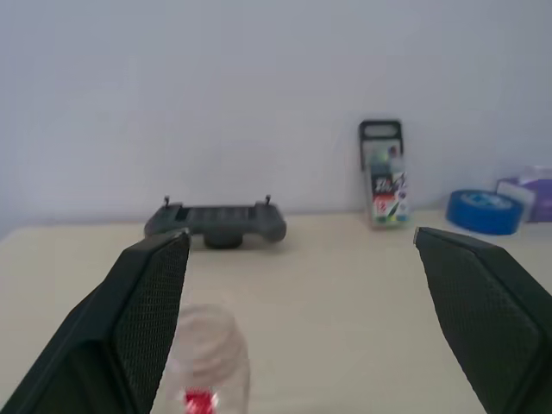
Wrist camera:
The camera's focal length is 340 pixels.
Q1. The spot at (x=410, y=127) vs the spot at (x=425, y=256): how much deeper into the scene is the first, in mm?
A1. 553

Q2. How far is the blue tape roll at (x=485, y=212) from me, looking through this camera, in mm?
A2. 595

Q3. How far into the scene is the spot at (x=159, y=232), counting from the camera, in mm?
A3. 496

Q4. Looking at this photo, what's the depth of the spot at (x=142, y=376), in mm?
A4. 68

